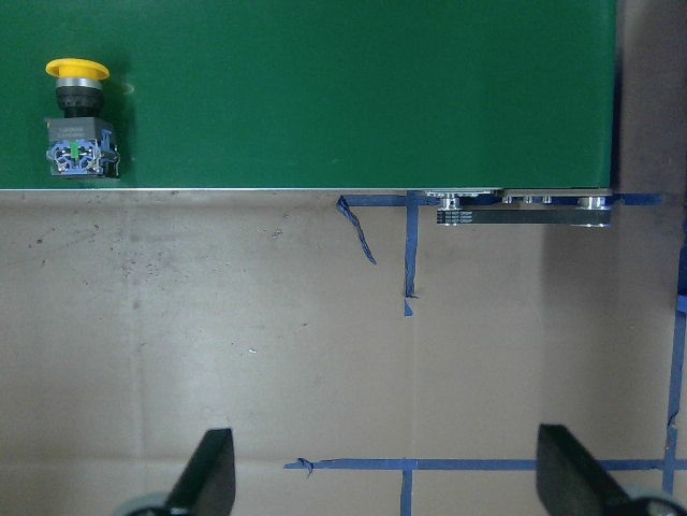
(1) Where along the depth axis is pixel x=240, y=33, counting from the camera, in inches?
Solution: 14.0 inches
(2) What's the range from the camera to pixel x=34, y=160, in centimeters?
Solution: 36.8 centimeters
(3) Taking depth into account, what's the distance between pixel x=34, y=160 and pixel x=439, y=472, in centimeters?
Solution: 42.3 centimeters
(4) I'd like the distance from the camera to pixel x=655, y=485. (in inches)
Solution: 17.8 inches
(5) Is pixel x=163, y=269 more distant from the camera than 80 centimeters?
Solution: nope
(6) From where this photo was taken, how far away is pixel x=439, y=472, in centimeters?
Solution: 45.6 centimeters
